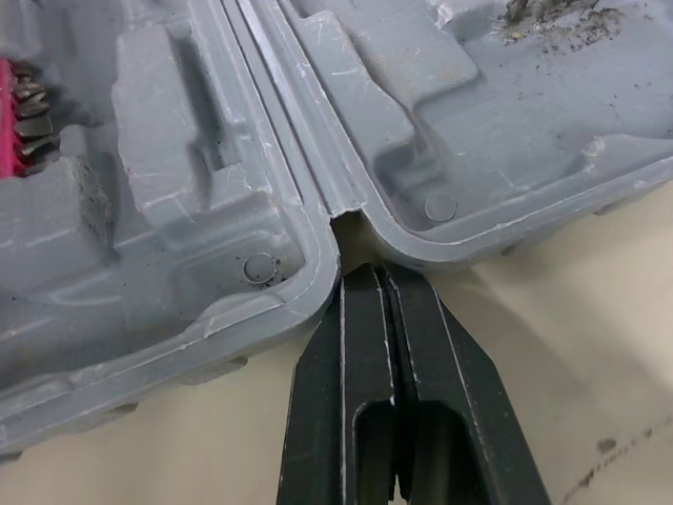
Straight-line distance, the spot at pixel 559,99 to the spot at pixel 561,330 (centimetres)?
Just about 6.4 centimetres.
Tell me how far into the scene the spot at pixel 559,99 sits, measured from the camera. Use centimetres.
Approximately 11.4 centimetres.
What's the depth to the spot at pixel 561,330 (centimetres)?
Estimated at 9.4 centimetres.
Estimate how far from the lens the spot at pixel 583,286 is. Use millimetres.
I'd estimate 96 millimetres.
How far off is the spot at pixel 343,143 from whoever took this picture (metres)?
About 0.095 metres.
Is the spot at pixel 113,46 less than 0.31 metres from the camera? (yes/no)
Yes.
